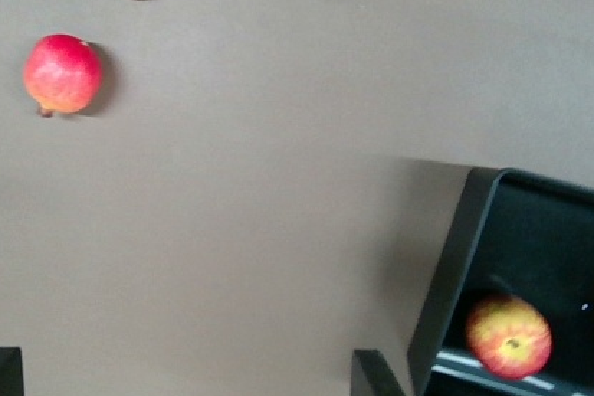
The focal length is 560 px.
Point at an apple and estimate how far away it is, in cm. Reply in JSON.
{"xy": [509, 337], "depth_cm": 51.3}
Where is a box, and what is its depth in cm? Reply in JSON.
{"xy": [538, 239], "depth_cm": 56.2}
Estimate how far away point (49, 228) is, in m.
0.640
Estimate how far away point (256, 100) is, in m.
0.587
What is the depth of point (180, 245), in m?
0.619
